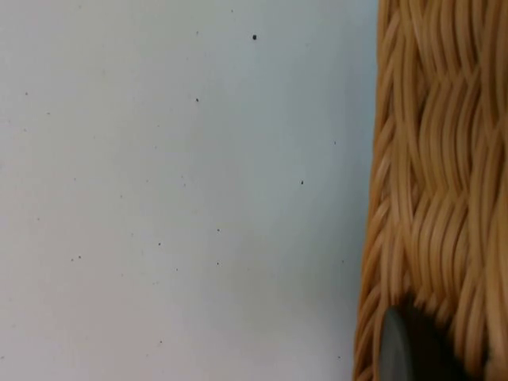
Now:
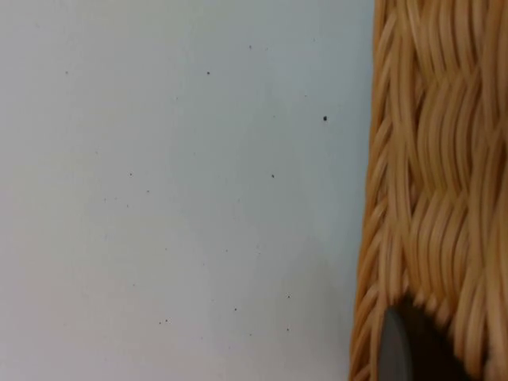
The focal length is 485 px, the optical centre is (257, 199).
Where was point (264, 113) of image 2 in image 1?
[185, 29]
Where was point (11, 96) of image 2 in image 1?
out of view
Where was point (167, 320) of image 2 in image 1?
[80, 257]
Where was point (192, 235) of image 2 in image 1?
[106, 164]
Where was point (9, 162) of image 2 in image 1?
out of view
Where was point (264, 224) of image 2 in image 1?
[189, 152]
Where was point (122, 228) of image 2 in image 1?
[21, 157]
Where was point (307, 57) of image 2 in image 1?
out of view
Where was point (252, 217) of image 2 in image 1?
[175, 145]
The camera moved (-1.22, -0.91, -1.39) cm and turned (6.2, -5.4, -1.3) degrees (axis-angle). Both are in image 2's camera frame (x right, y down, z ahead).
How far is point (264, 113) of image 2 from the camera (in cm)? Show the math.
Same point in image 1: (185, 29)
Lens distortion: small
Corrected for the turn = (185, 29) rotated by (-6.2, 5.4, 1.3) degrees = (236, 86)
Parallax in x = 236 - 264 = -28 px
Pixels from centre = 236 - 257 = -21 px
Depth = (focal length * move right - pixels from centre * move ahead) / parallax = (485 * (-1.22) - (-21) * (-1.39)) / (-28) = (-591.7 - 29.19) / (-28) = -620.89 / (-28) = 22.2 cm
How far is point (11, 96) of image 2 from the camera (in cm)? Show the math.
Same point in image 1: out of view, so can't triangulate
Estimated depth ~ 17.6 cm
